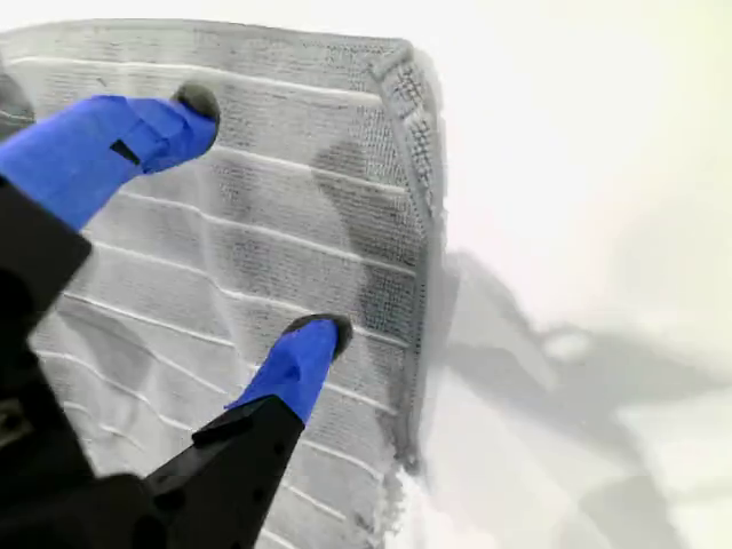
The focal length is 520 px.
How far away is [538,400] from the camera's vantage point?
0.147m

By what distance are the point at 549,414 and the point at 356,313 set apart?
2.45 inches

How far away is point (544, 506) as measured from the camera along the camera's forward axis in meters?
0.156

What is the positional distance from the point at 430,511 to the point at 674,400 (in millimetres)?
86

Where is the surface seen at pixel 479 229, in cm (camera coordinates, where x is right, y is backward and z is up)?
(3.0, -13.9, 1.2)

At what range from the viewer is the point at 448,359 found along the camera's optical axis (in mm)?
156

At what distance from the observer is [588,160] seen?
0.404ft

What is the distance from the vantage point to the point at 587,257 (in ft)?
0.426

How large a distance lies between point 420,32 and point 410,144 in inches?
1.09

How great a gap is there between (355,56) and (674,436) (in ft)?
0.424

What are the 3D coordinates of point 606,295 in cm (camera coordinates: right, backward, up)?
(6.0, -13.1, -0.5)

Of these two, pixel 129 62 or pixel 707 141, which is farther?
pixel 129 62

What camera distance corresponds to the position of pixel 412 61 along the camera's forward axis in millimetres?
132

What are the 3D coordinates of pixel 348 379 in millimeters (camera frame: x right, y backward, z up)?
(-7, -171, -35)

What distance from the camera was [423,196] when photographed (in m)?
0.137

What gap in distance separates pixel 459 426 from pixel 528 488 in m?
0.027

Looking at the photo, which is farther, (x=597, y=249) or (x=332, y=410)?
(x=332, y=410)

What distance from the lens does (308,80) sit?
0.140 m

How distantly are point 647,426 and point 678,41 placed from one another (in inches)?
3.67

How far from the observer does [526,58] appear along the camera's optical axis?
0.122 m
